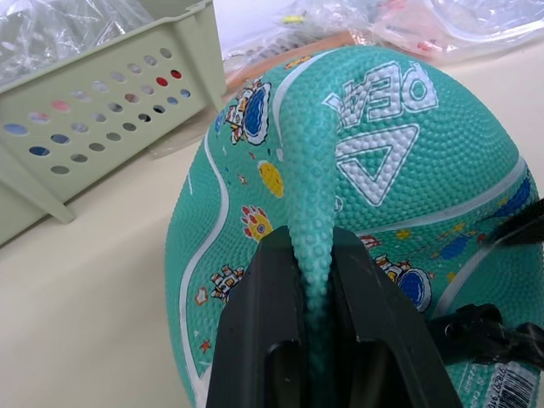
the point at 185,117 depth estimate (inches): 15.0
the point at 93,35 camera depth (inches): 14.0
range to the point at 230,221 (inches): 5.1
range to the point at 349,130 (inches): 3.7
camera-to-point at 305,221 distance (inches): 2.8
the point at 68,85 camera range (inches): 10.8
the point at 330,339 distance to camera (inches): 2.6
